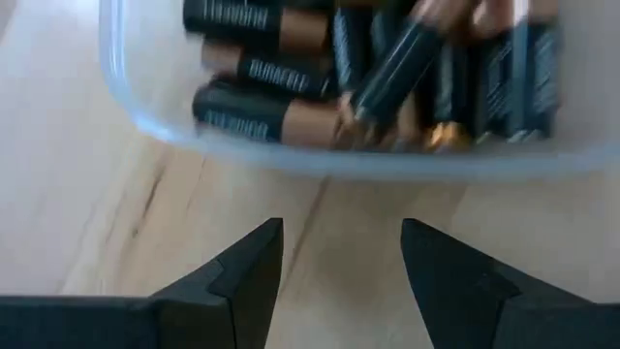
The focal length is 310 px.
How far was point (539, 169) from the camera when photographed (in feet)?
0.376

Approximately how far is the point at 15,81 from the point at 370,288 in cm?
19.6

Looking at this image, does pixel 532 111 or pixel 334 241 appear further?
pixel 334 241

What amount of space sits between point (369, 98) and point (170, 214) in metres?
0.096

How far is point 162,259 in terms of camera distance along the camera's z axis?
13.3cm

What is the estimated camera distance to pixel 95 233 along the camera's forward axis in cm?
13.9

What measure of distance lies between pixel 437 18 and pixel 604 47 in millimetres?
76

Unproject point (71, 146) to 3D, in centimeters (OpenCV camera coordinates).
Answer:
(-11.4, -1.4, 14.6)

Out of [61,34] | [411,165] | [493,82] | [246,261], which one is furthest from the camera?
[61,34]

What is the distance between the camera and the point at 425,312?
8.7cm

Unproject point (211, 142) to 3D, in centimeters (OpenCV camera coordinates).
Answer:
(-4.4, -1.5, 13.7)

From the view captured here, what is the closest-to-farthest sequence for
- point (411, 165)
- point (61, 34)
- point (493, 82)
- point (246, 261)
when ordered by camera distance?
point (246, 261)
point (493, 82)
point (411, 165)
point (61, 34)

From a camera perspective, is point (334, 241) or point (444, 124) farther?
point (334, 241)

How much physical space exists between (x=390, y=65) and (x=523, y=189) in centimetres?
7.0

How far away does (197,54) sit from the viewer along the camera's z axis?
0.144 meters

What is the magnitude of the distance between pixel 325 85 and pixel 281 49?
0.072 feet

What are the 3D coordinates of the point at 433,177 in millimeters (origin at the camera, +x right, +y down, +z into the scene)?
(46, 0, 120)

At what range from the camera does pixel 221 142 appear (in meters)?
0.136

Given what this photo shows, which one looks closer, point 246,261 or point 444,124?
point 246,261

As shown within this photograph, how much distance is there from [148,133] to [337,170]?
8.7cm

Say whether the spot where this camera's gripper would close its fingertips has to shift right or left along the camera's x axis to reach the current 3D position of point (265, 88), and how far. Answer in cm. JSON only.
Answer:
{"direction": "left", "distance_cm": 2.7}

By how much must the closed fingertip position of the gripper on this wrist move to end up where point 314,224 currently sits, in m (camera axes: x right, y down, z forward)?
(-0.009, 0.000, 0.017)

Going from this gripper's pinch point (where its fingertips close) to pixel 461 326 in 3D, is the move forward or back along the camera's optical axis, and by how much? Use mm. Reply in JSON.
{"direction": "back", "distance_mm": 39}

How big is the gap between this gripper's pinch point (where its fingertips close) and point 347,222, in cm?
1.5

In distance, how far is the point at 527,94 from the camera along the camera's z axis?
0.302 feet

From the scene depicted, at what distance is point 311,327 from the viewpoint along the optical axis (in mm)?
121

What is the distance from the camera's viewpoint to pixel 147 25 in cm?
15.0
